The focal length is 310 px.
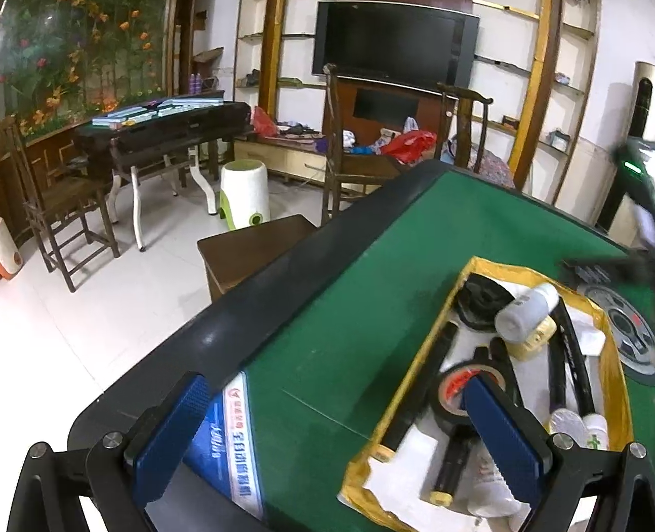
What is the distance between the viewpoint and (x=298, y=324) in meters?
0.26

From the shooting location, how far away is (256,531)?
0.11m

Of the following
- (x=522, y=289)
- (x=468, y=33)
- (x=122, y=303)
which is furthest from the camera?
(x=468, y=33)

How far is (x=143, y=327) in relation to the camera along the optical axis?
3.636ft

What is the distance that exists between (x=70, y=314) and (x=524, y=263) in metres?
1.67

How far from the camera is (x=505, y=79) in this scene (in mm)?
1654

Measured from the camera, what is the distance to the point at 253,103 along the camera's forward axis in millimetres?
2646

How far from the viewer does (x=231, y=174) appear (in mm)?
1624

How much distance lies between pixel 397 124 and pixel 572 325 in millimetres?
2323

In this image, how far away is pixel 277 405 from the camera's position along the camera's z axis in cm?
19.2

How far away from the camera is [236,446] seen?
16.4cm

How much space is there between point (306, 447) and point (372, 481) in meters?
0.05

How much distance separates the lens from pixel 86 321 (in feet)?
3.52

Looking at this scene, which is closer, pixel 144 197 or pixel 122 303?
pixel 122 303

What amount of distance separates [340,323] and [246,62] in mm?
3111

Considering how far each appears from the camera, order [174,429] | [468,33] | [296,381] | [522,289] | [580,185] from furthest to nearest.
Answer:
[580,185], [468,33], [522,289], [296,381], [174,429]

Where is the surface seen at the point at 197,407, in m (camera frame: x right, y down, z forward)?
(-0.045, 0.047, 0.091)

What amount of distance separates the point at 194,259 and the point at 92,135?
35.61 inches

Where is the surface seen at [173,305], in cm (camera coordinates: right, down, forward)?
(-67.5, 16.4, 123.9)

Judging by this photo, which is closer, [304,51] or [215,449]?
[215,449]

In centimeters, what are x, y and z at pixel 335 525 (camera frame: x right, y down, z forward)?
(0.3, 14.4, 12.9)

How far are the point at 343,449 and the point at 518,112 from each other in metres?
2.41

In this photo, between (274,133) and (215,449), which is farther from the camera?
(274,133)
